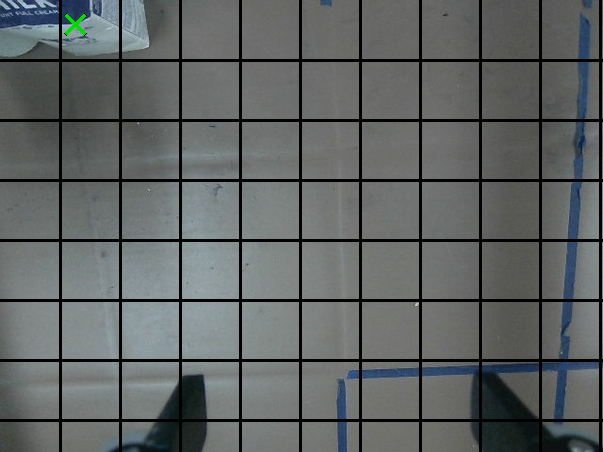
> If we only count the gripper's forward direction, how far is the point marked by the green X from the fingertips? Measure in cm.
17.1 cm
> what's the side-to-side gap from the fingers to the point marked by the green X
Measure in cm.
Left by 17.7 cm
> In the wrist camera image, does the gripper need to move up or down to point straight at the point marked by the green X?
Up
